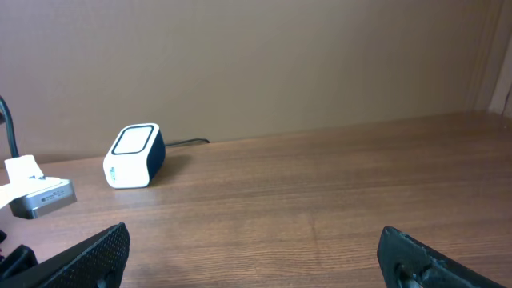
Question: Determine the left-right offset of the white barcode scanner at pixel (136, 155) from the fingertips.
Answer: left 22 centimeters

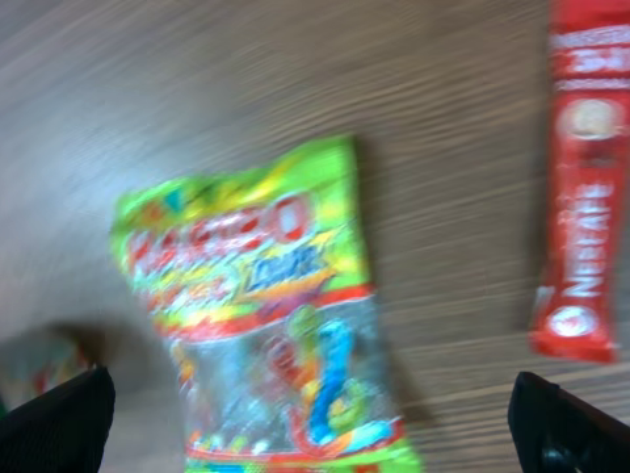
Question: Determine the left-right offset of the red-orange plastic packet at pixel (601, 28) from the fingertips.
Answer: right 12 centimeters

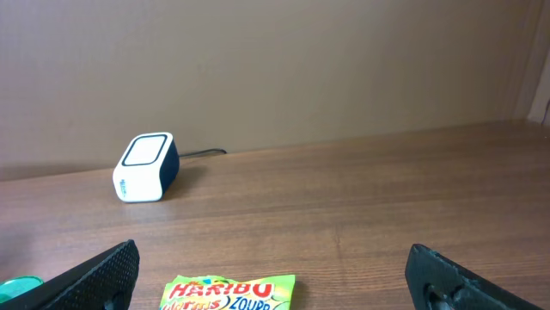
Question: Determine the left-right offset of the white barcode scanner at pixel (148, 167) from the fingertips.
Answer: left 22 centimeters

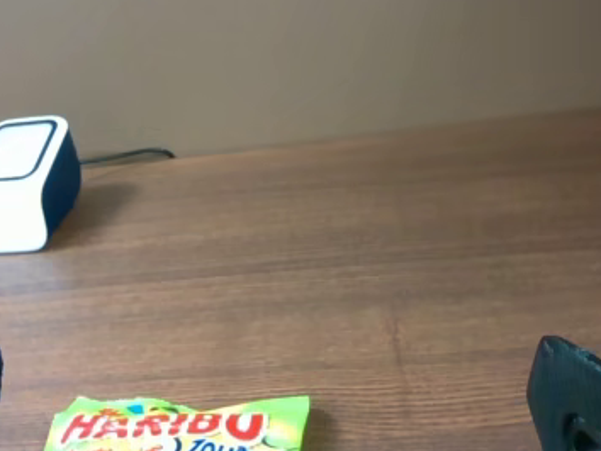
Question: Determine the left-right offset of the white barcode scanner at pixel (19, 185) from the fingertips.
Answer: left 22 centimeters

